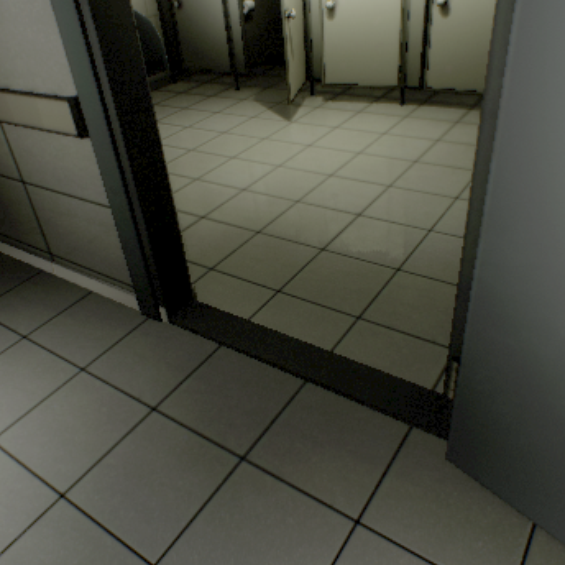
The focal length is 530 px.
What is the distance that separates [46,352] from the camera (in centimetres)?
270

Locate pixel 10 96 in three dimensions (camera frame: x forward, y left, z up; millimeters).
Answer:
(2493, 1327, 908)

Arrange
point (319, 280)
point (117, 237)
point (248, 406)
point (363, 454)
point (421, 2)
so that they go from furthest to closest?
point (421, 2)
point (319, 280)
point (117, 237)
point (248, 406)
point (363, 454)

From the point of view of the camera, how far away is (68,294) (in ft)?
10.3

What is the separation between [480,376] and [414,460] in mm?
540

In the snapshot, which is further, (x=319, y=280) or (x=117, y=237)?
(x=319, y=280)

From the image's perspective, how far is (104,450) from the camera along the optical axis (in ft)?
7.11

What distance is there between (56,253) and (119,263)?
0.63 metres

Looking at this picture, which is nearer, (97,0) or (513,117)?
(513,117)

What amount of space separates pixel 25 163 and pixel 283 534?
7.61ft

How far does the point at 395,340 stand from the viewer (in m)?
2.59

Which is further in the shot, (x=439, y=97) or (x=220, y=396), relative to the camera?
(x=439, y=97)

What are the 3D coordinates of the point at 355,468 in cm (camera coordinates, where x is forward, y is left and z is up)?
(202, -27, -71)

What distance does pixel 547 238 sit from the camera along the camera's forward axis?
130 centimetres

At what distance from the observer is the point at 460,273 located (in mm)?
1664

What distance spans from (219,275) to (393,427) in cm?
145

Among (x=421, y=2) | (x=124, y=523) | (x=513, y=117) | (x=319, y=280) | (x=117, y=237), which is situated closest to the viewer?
(x=513, y=117)

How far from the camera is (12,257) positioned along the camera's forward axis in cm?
355

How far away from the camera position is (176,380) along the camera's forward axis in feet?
8.11

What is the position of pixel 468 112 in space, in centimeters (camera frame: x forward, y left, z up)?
(516, -180, 165)

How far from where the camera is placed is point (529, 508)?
5.78 feet

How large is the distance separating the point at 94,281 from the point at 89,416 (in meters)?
0.98

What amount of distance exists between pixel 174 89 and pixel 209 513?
20.0ft
